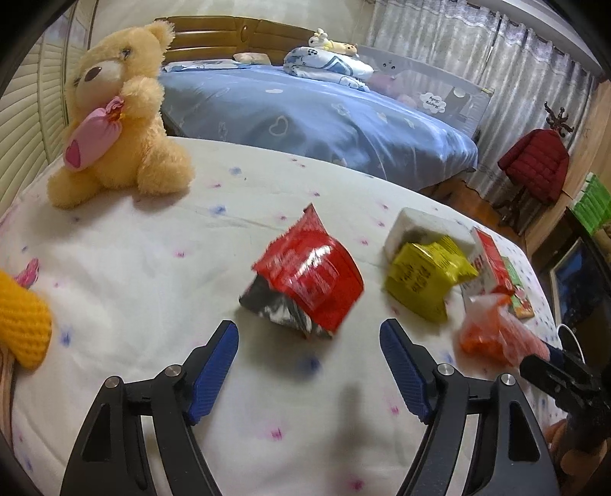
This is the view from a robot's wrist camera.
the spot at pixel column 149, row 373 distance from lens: 4.3 in
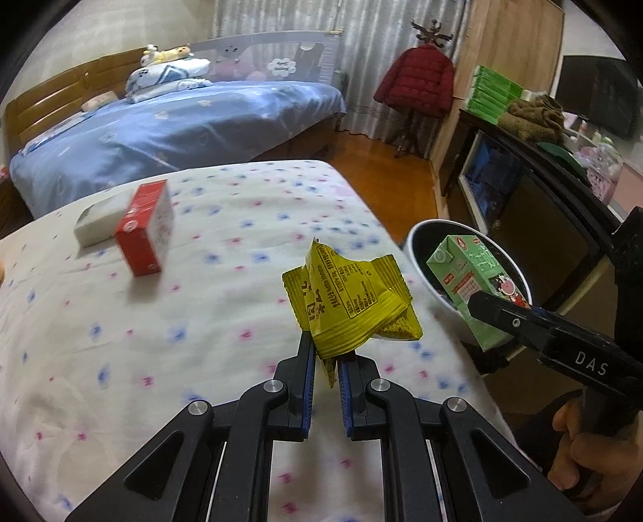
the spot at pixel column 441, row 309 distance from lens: 8.0 in
